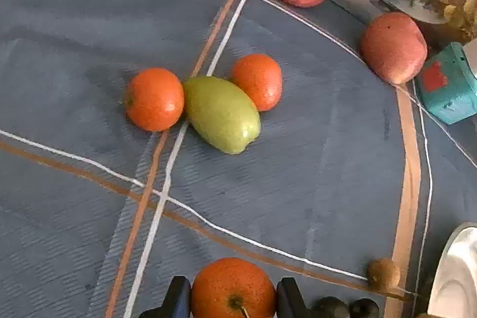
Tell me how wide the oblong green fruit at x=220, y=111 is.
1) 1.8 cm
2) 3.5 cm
2
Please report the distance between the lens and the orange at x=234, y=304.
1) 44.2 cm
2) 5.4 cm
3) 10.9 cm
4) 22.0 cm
3
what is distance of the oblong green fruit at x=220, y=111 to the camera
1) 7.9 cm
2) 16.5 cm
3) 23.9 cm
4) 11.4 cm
2
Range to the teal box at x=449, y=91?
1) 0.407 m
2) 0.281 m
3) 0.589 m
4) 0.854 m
2
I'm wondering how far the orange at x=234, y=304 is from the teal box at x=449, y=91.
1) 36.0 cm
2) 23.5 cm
1
